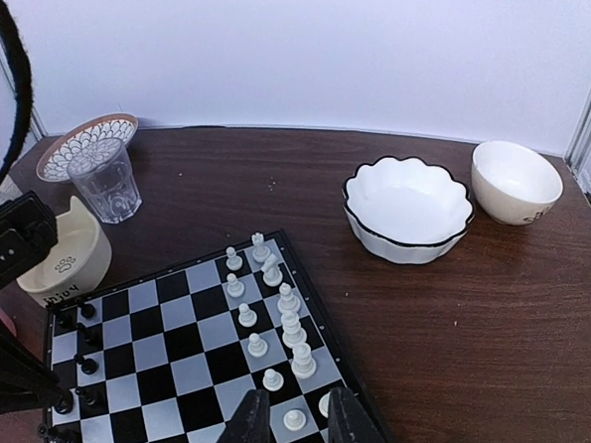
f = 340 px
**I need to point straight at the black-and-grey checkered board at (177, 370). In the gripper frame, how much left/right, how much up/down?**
3.9 inches left, 4.9 inches down

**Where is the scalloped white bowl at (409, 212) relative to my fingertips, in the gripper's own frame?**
5.1 inches right, 1.9 inches down, 11.1 inches forward

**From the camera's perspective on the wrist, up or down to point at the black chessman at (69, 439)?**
down

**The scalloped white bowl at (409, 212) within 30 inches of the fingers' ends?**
yes

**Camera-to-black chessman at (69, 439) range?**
7.6 inches

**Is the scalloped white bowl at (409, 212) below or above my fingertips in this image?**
above

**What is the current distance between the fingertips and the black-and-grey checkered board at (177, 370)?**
7.8 inches

